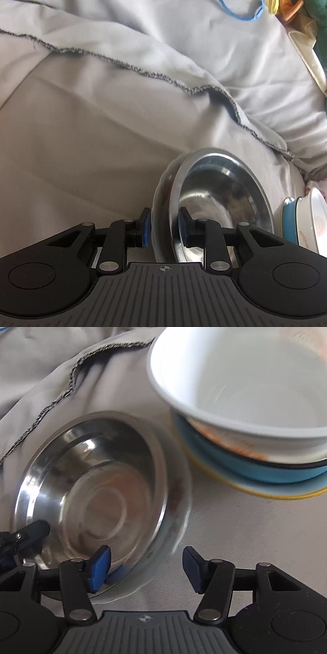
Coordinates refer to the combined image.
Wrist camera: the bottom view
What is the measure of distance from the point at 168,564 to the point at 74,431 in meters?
0.15

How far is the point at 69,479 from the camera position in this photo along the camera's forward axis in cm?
19.3

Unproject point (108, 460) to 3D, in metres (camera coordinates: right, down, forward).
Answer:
(-0.048, -0.027, 0.187)

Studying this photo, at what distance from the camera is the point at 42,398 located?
36.9 centimetres

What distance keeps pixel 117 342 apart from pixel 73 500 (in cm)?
30.1

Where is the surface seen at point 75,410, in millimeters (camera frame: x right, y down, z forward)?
(-139, -130, 314)

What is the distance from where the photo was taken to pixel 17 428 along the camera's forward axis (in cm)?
37.5

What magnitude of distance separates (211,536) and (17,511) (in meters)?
0.18

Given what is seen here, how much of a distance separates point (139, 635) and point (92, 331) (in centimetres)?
49.1

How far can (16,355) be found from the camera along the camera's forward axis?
12.40 inches

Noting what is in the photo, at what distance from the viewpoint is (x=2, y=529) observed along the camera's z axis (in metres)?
0.29

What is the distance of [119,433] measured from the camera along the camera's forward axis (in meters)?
0.17

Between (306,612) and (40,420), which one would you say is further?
(40,420)

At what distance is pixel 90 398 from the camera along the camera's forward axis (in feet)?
1.02

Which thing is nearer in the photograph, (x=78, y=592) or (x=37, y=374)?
(x=78, y=592)

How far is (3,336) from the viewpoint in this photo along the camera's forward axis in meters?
0.27

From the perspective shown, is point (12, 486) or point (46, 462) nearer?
point (46, 462)

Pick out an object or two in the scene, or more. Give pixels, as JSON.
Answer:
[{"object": "shiny round steel bowl", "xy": [95, 489]}, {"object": "smooth white plastic bowl", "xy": [262, 374]}, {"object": "blue bowl", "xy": [260, 471]}, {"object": "shallow plate", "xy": [176, 506]}, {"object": "yellow-rimmed plate", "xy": [289, 492]}]
